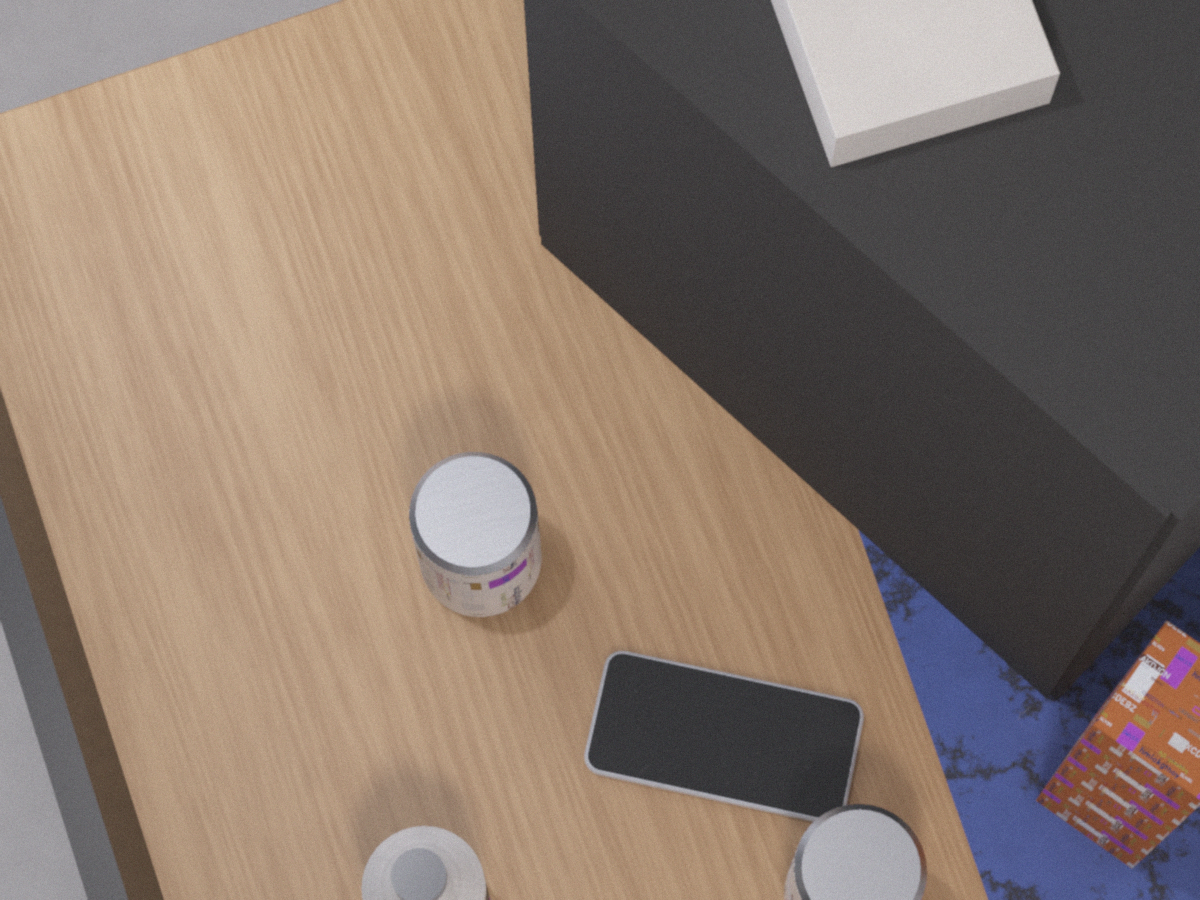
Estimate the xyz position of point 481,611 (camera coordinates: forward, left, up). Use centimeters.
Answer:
(181.8, 7.1, -9.7)

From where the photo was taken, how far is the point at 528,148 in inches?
75.73

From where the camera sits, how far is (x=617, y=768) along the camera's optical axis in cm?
180.1

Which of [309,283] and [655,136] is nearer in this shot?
[655,136]

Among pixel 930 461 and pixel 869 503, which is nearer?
pixel 930 461

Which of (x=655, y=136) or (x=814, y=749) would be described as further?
(x=814, y=749)

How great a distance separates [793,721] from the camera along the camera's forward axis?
1.809 metres

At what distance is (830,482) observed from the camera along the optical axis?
71.54 inches

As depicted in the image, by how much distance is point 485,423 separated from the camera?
1.871m

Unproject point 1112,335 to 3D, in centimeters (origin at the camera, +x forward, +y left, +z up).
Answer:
(145.2, -24.6, 5.5)

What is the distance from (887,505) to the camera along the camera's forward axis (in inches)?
69.39

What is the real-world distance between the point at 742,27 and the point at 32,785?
144.5cm

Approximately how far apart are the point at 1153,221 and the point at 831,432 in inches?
12.43

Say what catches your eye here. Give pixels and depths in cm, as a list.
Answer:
- can (476, 533): 173.7 cm

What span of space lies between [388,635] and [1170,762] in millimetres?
498

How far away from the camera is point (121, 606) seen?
1839 mm

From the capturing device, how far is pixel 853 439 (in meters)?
1.714

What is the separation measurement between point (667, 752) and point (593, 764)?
0.045 metres
